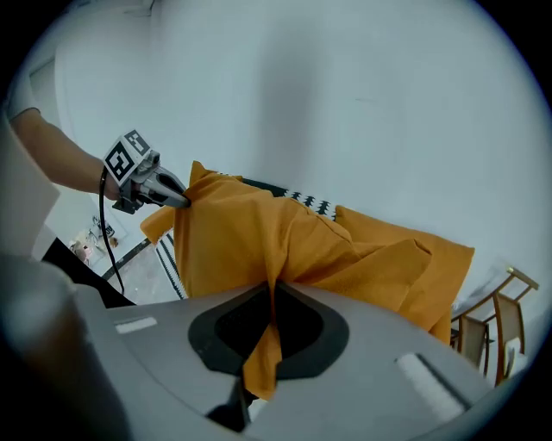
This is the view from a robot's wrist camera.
depth at pixel (354,223) ... 34.6 cm
farther from camera (pixel (197,126) vs pixel (341,188)) ... pixel (197,126)
depth reading for pixel (162,295) ... 55.2 cm
